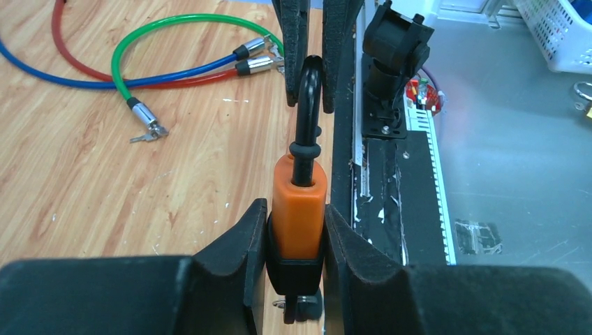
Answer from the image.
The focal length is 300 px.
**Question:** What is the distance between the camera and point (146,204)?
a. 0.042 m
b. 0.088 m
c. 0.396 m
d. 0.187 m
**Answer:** c

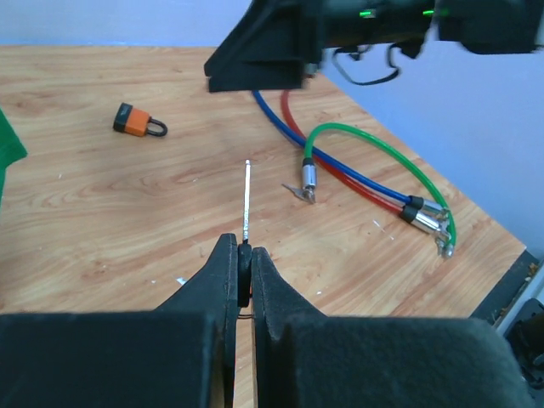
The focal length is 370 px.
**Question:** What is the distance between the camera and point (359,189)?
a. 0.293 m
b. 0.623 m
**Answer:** b

